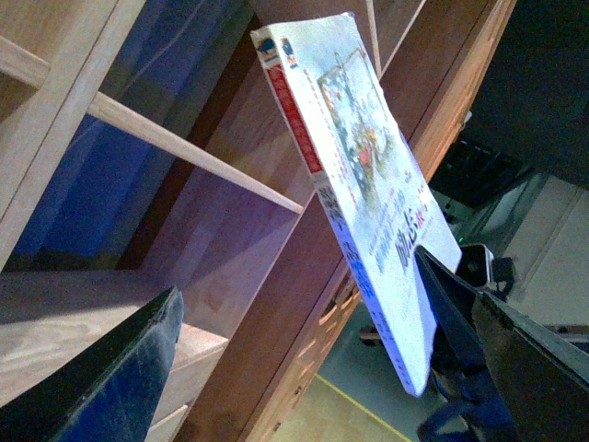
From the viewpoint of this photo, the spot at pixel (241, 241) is 80 centimeters away.
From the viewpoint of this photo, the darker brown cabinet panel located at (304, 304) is 89 centimeters away.
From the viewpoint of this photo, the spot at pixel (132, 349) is 7 centimeters away.
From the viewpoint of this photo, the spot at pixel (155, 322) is 8 centimeters away.
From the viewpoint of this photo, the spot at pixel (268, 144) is 82 centimeters away.
